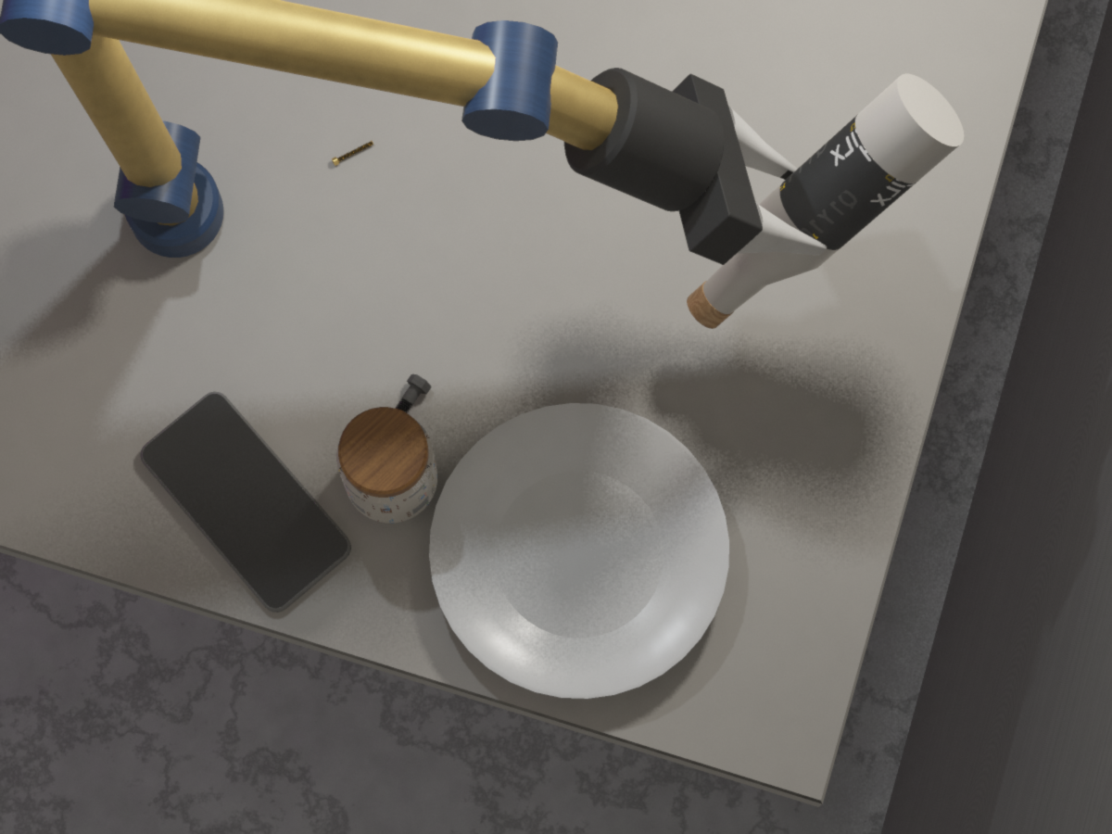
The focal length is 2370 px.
Prompt: What's the camera's distance to the bolt at column 413, row 392?
Response: 1.72 metres, roughly.

Prompt: Say the depth of the jar at column 386, row 464.
Response: Depth: 1.63 metres.

Prompt: What's the straight distance from the bottle at column 841, row 189 over to pixel column 106, row 37?
Response: About 0.49 metres apart.

Prompt: Please estimate how far pixel column 574, row 520 lies from pixel column 667, row 652.
Response: It comes to 0.12 metres.

Prompt: How far away does the bottle at column 841, row 189 sit from the point where this was shot?
Response: 1.57 metres from the camera.

Prompt: What's the distance from my viewpoint to pixel column 574, row 520?
Response: 1.71 metres from the camera.

Prompt: How far does the camera sit from pixel column 259, row 495?
Response: 1.71 metres or so.

Prompt: Would pixel column 311, row 69 be farther from the viewpoint than pixel column 219, row 220? True or false?
Response: False.

